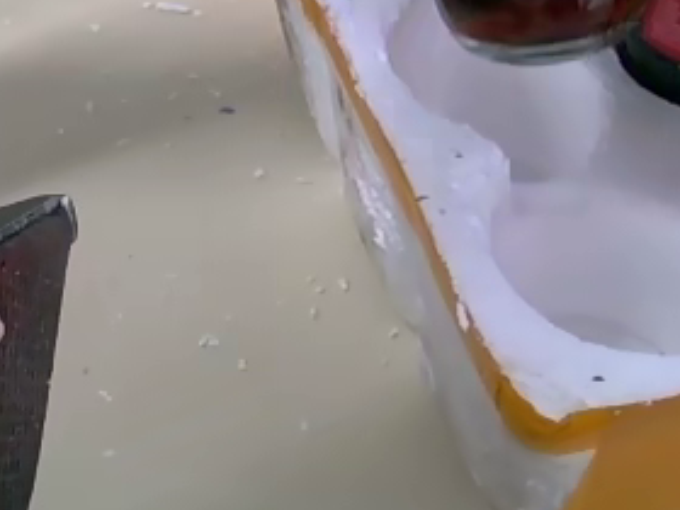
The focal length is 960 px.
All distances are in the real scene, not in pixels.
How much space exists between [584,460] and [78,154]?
24.7 centimetres

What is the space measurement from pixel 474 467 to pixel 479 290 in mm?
75

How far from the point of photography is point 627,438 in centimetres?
22.2

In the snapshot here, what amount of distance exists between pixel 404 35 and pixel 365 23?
0.57 inches

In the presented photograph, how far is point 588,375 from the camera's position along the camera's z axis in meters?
0.215

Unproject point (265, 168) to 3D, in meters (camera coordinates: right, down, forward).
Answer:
(-0.030, -0.035, 0.381)

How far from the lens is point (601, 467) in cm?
23.3

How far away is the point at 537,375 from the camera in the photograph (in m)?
0.215

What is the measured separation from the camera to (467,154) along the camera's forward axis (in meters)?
0.255

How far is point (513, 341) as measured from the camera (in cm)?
22.2

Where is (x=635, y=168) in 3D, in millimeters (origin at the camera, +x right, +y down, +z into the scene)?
(89, -27, 297)

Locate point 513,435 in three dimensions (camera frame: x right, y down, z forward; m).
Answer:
(0.039, 0.040, 0.223)

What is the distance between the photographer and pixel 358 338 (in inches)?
13.26

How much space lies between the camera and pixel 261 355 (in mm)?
333

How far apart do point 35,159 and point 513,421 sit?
250 mm

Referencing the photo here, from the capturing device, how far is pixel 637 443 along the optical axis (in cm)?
22.7
